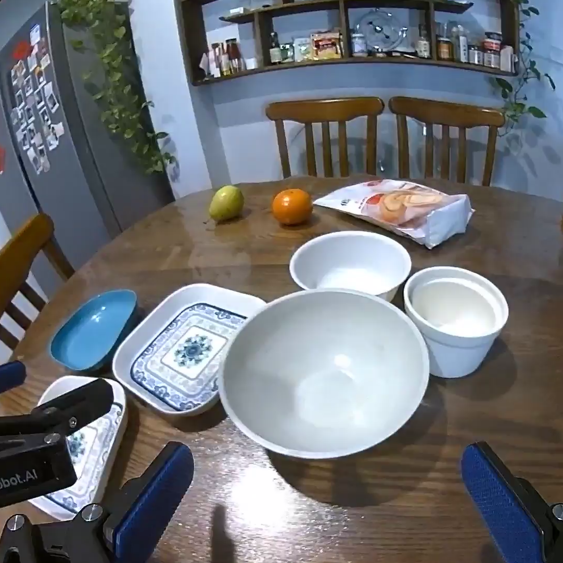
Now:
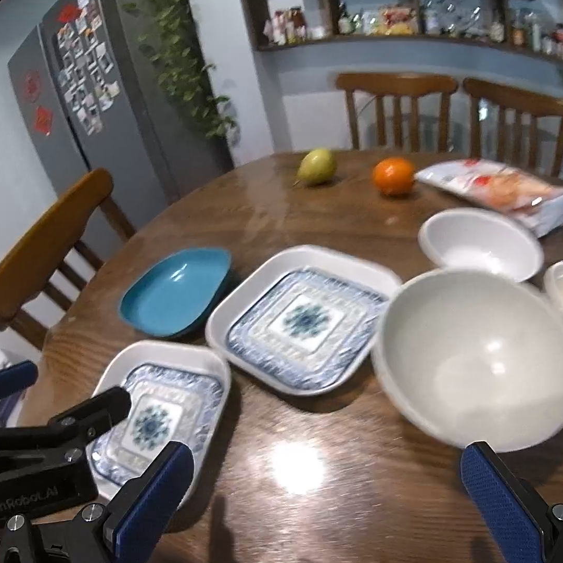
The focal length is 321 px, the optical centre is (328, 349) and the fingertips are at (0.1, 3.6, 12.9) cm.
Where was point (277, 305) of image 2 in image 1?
[172, 338]
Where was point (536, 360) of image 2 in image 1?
[391, 368]
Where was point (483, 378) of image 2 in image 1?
[342, 390]
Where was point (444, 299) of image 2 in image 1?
[298, 319]
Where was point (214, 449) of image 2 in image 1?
[117, 465]
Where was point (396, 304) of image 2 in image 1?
[245, 330]
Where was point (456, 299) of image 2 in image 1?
[309, 318]
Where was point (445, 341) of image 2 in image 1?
[300, 359]
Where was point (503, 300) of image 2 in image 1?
[359, 314]
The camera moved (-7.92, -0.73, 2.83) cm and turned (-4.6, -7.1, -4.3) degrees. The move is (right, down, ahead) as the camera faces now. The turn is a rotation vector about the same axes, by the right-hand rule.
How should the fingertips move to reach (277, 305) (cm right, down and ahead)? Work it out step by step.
In image 1: (172, 338)
Lens distortion: too large to triangulate
Estimated depth: about 31.0 cm
Right of the camera: about -5.0 cm
Down from the camera: about -4.4 cm
From the fingertips = (right, down, depth) - fingertips = (-5.0, -4.4, 31.0) - (0.1, 3.6, 12.9) = (-5.1, -8.0, 18.1) cm
Between the fingers? no
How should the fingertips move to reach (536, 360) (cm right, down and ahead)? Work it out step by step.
In image 1: (391, 368)
Lens distortion: too large to triangulate
Estimated depth: about 20.4 cm
Right of the camera: about 15.6 cm
Down from the camera: about 0.8 cm
From the fingertips = (right, down, depth) - fingertips = (15.6, 0.8, 20.4) - (0.1, 3.6, 12.9) = (15.5, -2.8, 7.5) cm
Between the fingers? no
